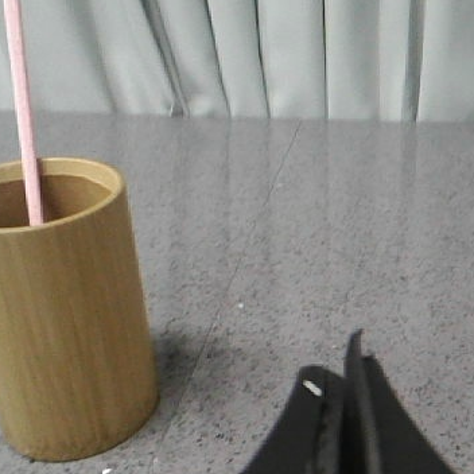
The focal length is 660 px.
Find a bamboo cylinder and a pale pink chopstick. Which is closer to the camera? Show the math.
Bamboo cylinder: at (51, 306), depth ~ 28.8 cm
Pale pink chopstick: at (20, 101), depth ~ 33.0 cm
Compare the depths: 28.8 < 33.0
Closer: bamboo cylinder
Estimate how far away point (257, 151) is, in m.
0.70
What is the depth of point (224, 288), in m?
0.47
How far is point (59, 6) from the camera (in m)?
0.77
